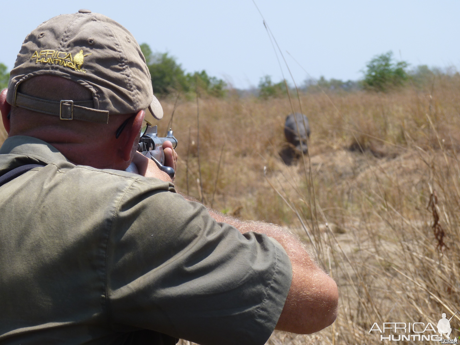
Q: the khaki baseball cap seen at x=86, y=67 how wide
A: 19.0 centimetres, roughly.
